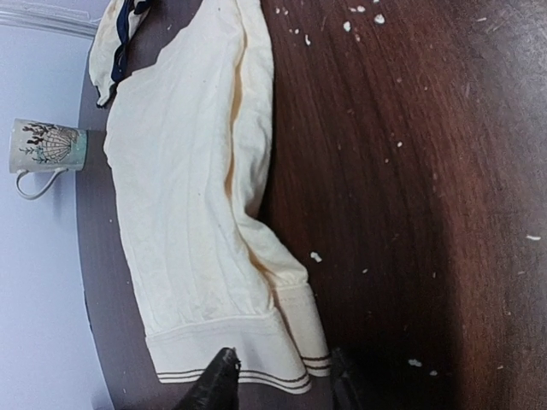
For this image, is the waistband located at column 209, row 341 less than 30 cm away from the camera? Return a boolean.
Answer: True
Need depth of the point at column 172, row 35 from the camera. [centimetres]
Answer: ~18.5 cm
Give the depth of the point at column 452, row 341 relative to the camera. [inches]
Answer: ~2.7 in
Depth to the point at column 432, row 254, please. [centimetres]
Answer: ~7.4 cm
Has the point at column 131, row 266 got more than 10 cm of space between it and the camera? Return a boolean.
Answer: True
